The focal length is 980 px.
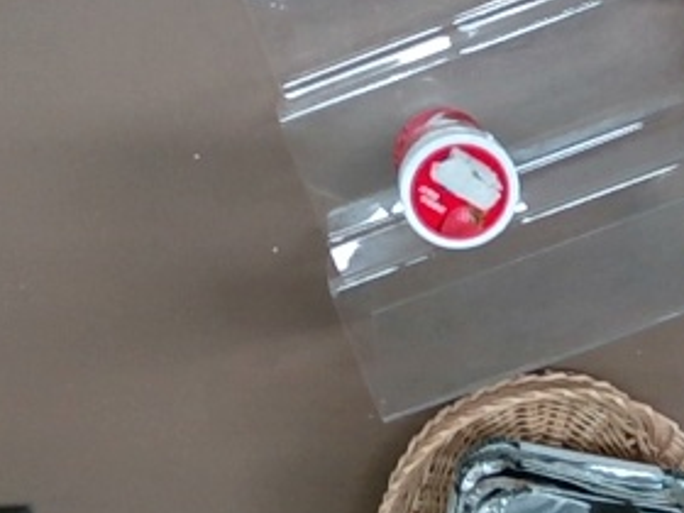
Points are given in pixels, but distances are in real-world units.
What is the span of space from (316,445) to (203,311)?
116mm

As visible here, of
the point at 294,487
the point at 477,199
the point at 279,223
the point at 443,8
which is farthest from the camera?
the point at 294,487

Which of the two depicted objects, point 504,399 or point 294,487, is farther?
point 294,487

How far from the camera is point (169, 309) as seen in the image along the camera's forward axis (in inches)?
24.11

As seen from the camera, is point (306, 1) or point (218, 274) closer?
point (306, 1)

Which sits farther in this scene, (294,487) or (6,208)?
(294,487)

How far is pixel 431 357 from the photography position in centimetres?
51.9

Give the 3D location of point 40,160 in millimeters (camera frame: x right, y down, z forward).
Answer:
(-180, -58, 585)

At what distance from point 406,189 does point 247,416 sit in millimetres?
274

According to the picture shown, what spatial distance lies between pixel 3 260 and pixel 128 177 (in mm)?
95

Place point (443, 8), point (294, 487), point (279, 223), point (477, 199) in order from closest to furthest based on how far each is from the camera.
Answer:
point (477, 199)
point (443, 8)
point (279, 223)
point (294, 487)

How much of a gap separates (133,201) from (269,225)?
8.4 centimetres

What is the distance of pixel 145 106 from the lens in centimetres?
57.3

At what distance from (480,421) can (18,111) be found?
336 millimetres

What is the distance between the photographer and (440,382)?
0.514 metres

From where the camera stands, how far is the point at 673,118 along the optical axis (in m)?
0.566

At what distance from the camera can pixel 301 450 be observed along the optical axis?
641 millimetres

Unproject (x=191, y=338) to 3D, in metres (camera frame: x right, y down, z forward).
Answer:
(-0.094, 0.051, 0.618)

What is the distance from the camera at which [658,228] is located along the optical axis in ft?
1.649

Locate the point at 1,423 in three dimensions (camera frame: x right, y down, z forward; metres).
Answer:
(-0.217, 0.106, 0.641)

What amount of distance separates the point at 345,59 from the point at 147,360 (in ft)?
0.749

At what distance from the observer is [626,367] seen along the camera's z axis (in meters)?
0.619

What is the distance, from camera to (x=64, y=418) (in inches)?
25.13
